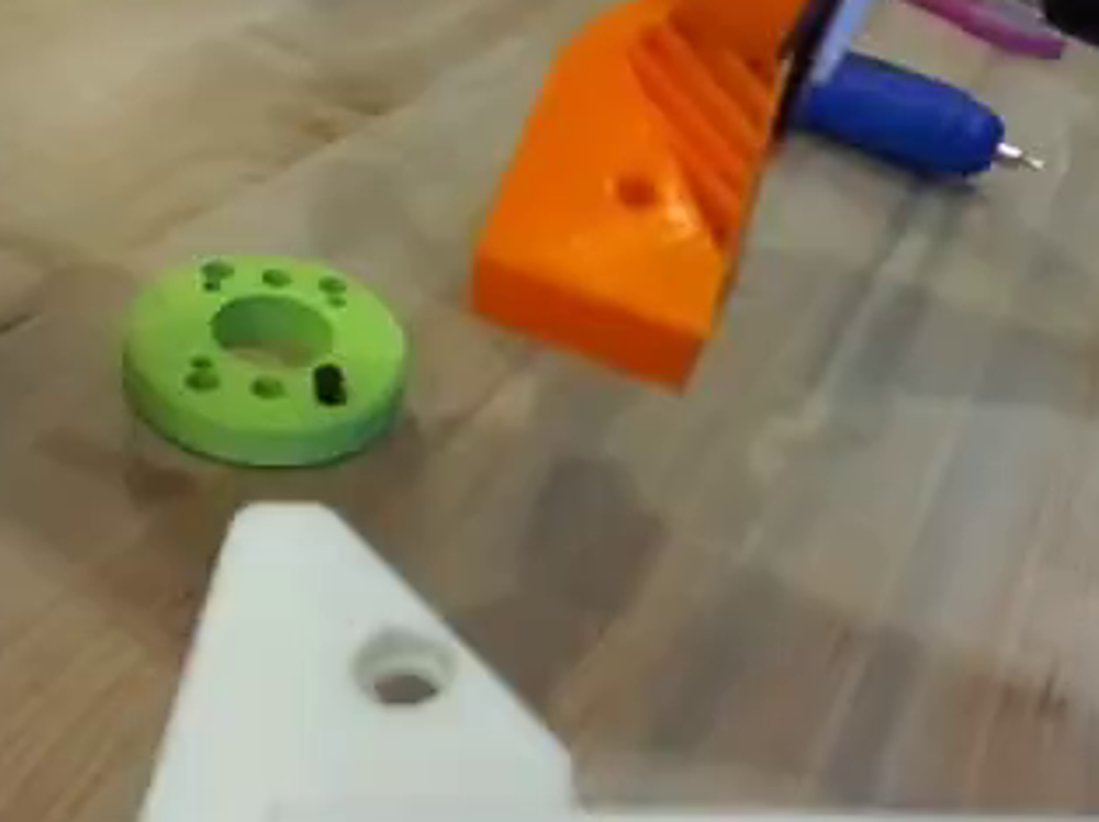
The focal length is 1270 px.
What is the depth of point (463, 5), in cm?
69.6
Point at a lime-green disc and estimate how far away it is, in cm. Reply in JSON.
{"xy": [264, 365], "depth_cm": 41.2}
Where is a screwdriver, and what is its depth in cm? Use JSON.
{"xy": [887, 110], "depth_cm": 64.1}
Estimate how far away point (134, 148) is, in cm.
50.3
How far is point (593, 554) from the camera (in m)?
0.390
